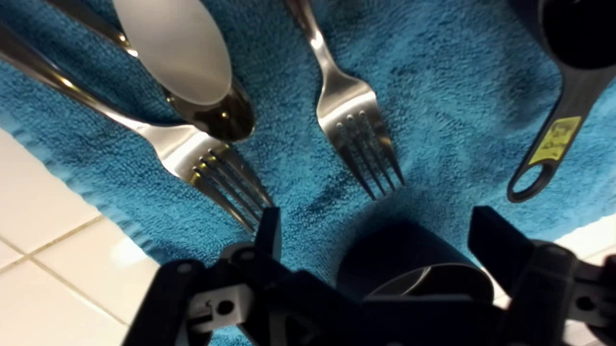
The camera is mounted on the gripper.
farther from lens, the white spoon at (177,53) or the black cup at (396,252): black cup
farther from lens, the blue towel at (447,120) or the metal spoon at (236,115): blue towel
farther from lens, the spot at (436,17) or the spot at (380,157): spot at (380,157)
farther from lens, the spot at (385,281) or the spot at (495,18): spot at (385,281)
farther from lens, the labelled cup at (577,34) or the spot at (176,37): labelled cup at (577,34)
the spot at (496,75) depth (cm): 17
dist the white spoon at (177,53) to the labelled cup at (577,34) (cm): 17
the spot at (494,54) range from camera (cm): 17
